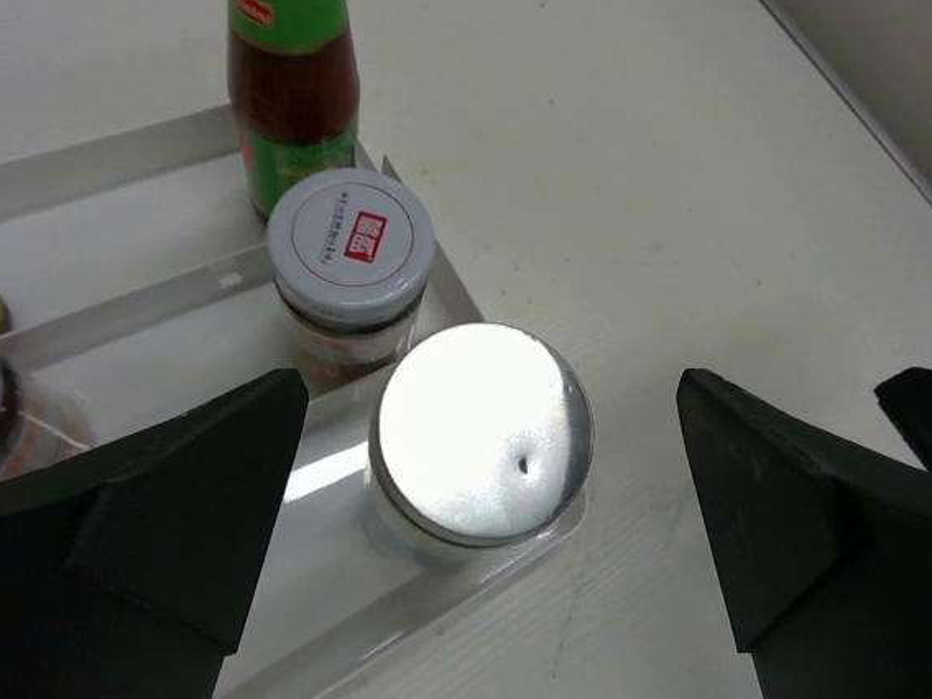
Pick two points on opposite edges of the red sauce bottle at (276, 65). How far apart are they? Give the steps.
Real size ≈ 4.7 cm
Opposite edges: (227, 65), (355, 65)
Size in pixels = 355 - 227 = 128 px
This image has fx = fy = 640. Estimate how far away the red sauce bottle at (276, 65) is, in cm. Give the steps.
Distance from the camera = focal length · real size / size in pixels = 640 · 4.7 / 128 = 23.5 cm
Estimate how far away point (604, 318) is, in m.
0.36
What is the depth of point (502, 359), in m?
0.17
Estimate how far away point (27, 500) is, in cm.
7.5
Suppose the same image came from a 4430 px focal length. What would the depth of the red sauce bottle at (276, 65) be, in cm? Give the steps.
Distance from the camera = focal length · real size / size in pixels = 4430 · 4.7 / 128 = 162.7 cm
